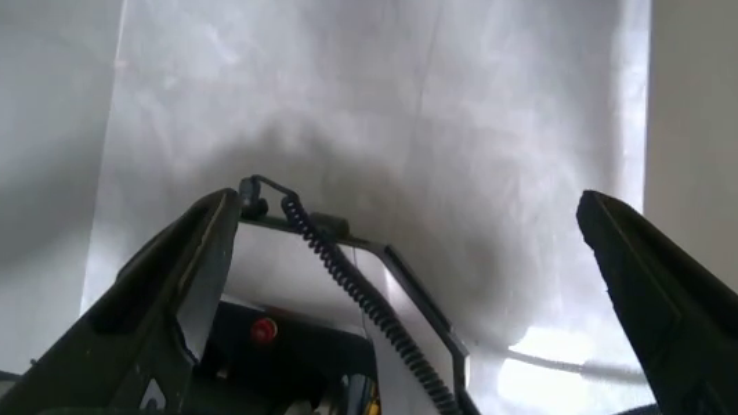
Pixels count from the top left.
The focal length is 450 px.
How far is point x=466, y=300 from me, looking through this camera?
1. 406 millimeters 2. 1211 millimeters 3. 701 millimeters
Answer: 3
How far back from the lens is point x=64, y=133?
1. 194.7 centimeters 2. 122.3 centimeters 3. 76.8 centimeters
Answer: 3
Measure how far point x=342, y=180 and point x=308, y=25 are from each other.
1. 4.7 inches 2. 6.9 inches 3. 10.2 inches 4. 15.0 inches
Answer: 3
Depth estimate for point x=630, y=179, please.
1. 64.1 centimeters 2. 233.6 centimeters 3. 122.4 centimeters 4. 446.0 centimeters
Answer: 1
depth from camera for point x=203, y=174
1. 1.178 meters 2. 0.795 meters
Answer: 2
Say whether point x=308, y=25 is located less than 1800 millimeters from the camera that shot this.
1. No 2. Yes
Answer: 2
